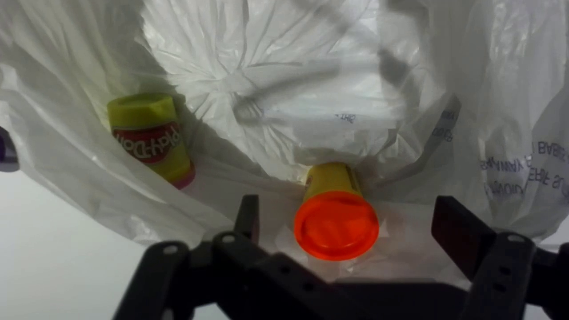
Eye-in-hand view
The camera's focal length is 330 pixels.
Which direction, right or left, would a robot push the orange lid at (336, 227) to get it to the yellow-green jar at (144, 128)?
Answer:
left
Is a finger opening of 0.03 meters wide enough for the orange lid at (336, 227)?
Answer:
no
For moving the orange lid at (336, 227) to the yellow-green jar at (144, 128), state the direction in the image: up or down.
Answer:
up
